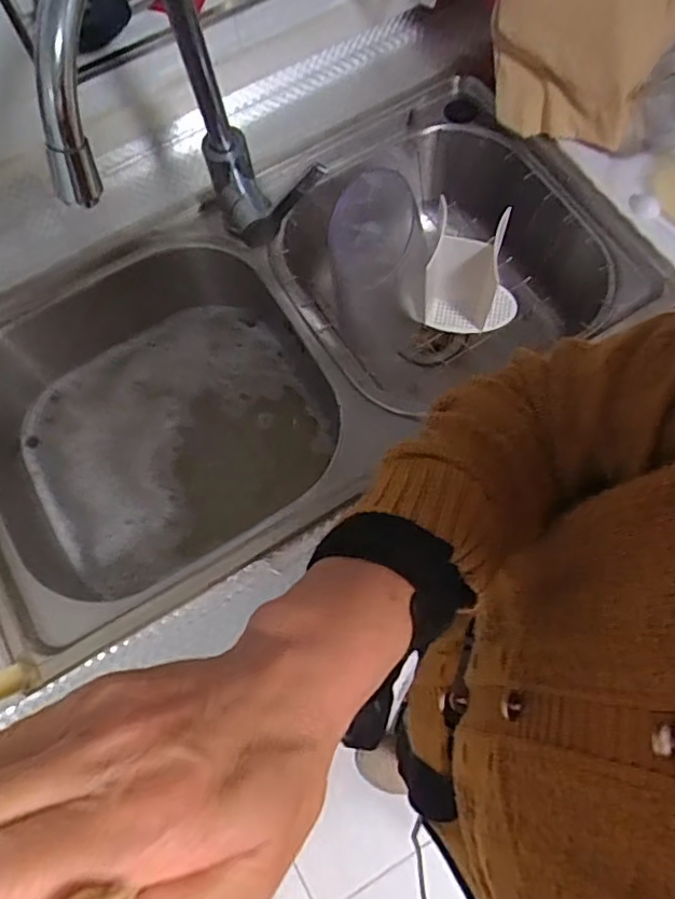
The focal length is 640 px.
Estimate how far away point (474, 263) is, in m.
0.675
